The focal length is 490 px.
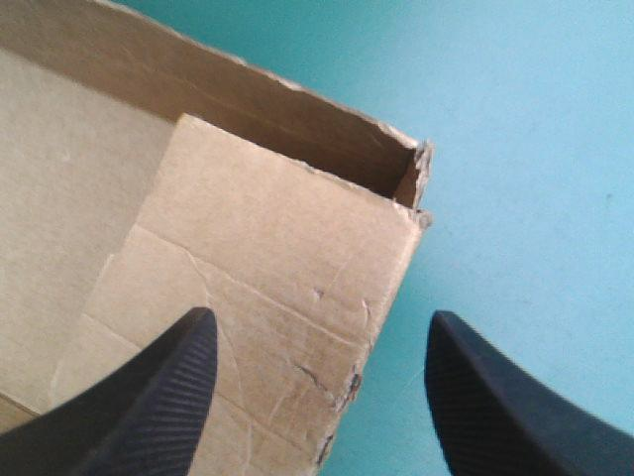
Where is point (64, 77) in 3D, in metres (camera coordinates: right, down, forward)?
(-0.142, -0.077, 0.279)

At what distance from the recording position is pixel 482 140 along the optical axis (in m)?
0.25

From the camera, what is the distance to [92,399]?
7.8 centimetres

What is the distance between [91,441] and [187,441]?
0.04 meters

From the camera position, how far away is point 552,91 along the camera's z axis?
0.822ft

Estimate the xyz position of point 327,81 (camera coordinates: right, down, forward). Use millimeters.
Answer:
(6, -72, 266)

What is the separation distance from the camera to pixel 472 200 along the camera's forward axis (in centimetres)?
25.4

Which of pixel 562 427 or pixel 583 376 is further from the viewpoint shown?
pixel 583 376

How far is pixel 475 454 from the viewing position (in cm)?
9.0

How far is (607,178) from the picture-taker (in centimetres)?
24.6

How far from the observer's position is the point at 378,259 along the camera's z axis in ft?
0.52

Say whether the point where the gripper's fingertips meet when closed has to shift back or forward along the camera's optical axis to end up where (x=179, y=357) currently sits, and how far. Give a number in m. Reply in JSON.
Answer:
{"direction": "back", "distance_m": 0.028}

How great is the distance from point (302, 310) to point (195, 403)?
0.199 ft

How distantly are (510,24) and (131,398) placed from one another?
25.3cm

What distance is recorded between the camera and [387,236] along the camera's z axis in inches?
6.29

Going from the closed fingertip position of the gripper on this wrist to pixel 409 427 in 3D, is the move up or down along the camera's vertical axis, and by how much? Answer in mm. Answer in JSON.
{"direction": "down", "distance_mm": 78}

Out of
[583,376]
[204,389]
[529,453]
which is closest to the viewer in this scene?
[529,453]

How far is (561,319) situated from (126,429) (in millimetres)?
232

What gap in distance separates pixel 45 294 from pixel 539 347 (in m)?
0.27

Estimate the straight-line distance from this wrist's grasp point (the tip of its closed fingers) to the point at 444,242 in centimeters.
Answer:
14.9

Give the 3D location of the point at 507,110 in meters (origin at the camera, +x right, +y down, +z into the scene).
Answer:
(0.099, -0.054, 0.253)

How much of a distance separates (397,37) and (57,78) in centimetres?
19.1

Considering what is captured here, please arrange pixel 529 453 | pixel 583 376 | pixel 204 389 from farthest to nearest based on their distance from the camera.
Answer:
pixel 583 376
pixel 204 389
pixel 529 453

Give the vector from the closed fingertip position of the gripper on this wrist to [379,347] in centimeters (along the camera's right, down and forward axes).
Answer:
(3.2, 3.7, 13.5)

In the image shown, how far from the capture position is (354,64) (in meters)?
0.27

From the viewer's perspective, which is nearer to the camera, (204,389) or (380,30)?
(204,389)
